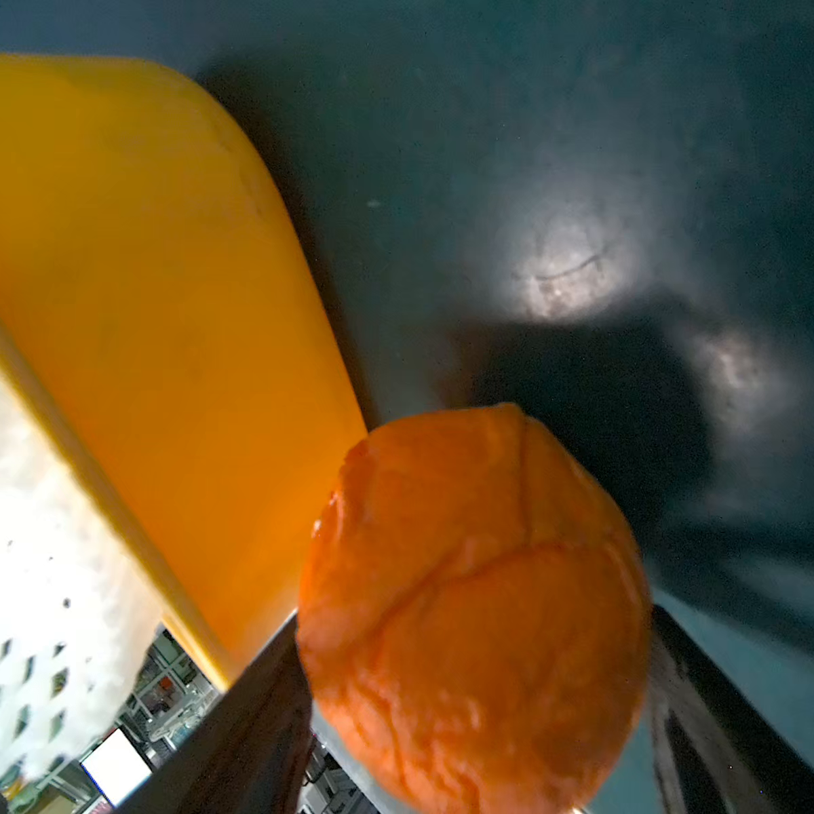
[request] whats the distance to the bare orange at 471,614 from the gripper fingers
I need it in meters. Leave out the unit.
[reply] 0.030
